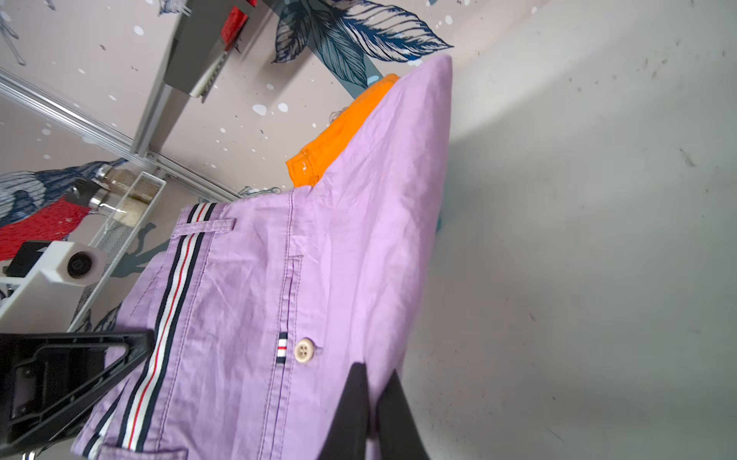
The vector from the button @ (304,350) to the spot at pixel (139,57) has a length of 722 millimetres.
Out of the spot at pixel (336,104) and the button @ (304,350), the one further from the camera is the spot at pixel (336,104).
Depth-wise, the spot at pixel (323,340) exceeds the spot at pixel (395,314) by 75 millimetres.
